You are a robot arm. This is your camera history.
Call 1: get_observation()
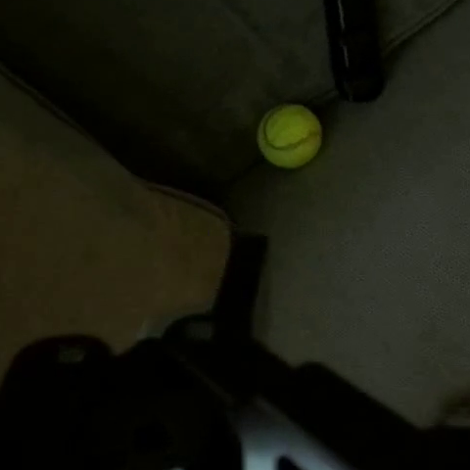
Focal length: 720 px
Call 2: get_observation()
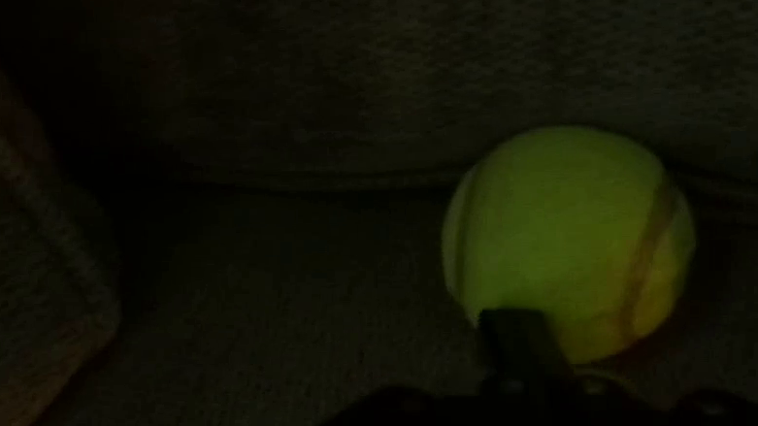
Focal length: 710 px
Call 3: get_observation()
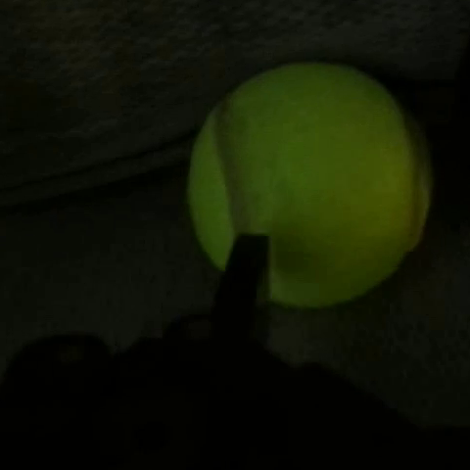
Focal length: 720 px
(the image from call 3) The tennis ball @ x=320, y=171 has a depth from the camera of 16.1 centimetres.
